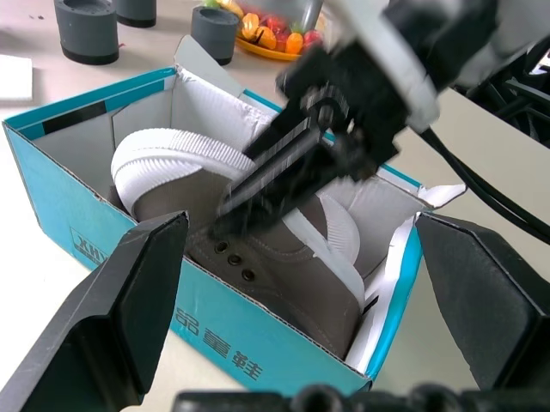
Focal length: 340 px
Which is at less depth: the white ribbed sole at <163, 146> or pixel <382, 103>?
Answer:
pixel <382, 103>
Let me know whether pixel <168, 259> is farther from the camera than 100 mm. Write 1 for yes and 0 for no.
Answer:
0
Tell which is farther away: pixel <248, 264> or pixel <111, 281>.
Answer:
pixel <248, 264>
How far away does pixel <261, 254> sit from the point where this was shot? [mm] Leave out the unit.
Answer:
175
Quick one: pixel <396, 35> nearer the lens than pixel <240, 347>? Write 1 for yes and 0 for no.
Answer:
1
